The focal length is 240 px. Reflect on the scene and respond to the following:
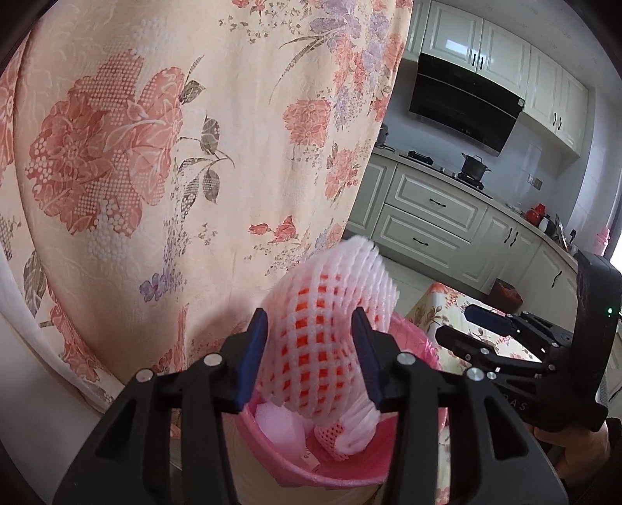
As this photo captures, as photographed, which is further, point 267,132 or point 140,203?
point 267,132

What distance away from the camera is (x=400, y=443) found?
4.4 cm

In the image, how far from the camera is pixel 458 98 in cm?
132.3

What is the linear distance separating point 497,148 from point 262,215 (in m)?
2.19

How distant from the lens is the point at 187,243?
0.19 metres

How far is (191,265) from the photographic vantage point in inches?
8.10

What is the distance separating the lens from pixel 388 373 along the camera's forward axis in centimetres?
7.2

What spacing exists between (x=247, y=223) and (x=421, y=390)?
0.814ft

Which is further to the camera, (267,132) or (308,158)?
(308,158)

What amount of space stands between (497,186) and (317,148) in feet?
7.19

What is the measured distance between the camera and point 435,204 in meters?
1.51

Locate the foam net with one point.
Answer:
[330,322]

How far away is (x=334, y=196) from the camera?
50.1 centimetres

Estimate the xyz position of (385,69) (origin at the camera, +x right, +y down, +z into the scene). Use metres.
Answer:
(0.184, -0.454, 0.433)

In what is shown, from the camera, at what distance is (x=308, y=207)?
35.9cm

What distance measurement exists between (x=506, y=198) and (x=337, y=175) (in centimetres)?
211.4

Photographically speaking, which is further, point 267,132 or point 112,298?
point 267,132

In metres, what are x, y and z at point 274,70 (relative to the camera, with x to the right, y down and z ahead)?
(-0.034, -0.181, 0.180)
